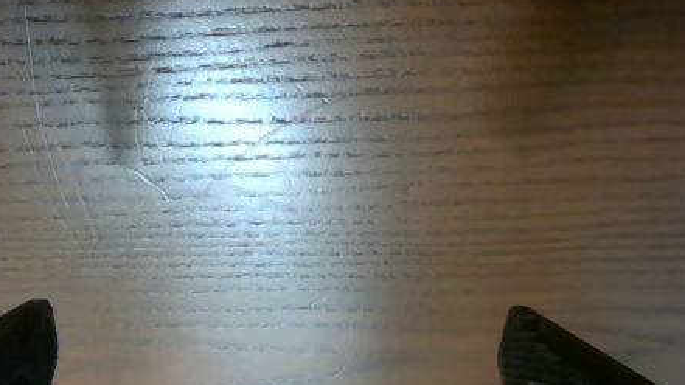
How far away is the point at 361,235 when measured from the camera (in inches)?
5.29

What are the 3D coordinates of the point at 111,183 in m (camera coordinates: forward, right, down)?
(0.113, -0.054, -0.002)

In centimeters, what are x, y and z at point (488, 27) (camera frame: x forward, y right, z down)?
(9.9, 2.8, -3.2)

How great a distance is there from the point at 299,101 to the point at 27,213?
7.4 cm

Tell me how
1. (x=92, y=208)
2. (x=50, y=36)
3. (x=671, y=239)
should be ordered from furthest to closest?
(x=671, y=239) → (x=92, y=208) → (x=50, y=36)

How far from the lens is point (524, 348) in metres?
0.102

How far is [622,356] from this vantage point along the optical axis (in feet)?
0.624

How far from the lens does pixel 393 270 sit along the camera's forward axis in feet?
0.478

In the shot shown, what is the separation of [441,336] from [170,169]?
0.105 meters

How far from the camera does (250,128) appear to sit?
10.7 cm

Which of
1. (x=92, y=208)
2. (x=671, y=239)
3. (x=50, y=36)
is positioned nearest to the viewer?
(x=50, y=36)

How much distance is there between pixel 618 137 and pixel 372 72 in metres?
0.060

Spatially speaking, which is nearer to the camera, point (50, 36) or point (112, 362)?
point (50, 36)

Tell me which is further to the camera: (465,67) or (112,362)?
(112,362)

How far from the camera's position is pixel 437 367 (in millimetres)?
184

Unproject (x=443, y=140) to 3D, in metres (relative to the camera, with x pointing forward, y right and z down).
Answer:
(0.116, 0.022, -0.012)

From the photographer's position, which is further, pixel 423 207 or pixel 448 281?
pixel 448 281

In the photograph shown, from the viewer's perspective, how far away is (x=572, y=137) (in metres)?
0.120

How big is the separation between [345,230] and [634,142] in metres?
0.070

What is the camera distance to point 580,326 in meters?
0.174

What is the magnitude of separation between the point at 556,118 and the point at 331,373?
0.375 ft

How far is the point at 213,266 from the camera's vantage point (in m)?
0.136
